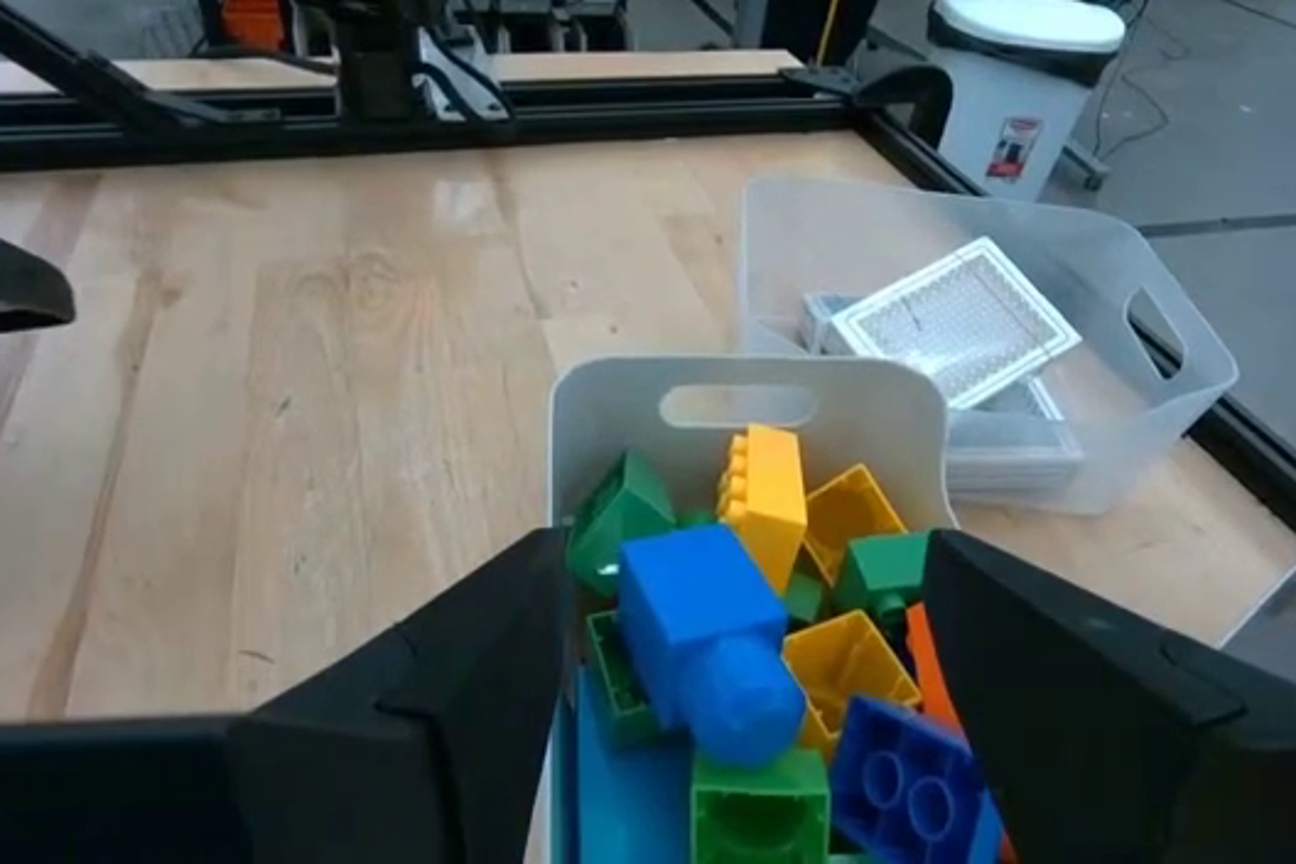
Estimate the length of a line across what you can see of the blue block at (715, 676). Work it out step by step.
True span ≈ 5.9 cm
Endpoints: (684, 532), (734, 765)
Apparent span = √((734 − 684)² + (765 − 532)²) = 238 px
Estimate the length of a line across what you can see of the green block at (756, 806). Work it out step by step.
True span ≈ 2.9 cm
Endpoints: (693, 806), (828, 806)
Apparent span = 828 − 693 = 135 px
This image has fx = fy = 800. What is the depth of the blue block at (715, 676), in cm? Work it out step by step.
Distance = focal length × true span ÷ apparent span = 800 × 5.9 ÷ 238 = 19.8 cm
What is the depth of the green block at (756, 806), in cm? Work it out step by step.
Distance = focal length × true span ÷ apparent span = 800 × 2.9 ÷ 135 = 17.2 cm
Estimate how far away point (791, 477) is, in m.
0.261
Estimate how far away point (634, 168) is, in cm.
55.2
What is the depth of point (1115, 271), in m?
0.383
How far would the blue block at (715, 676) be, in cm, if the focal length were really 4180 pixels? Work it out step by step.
Distance = focal length × true span ÷ apparent span = 4180 × 5.9 ÷ 238 = 103.6 cm
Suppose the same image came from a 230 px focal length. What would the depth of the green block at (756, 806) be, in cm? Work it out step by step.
Distance = focal length × true span ÷ apparent span = 230 × 2.9 ÷ 135 = 4.9 cm
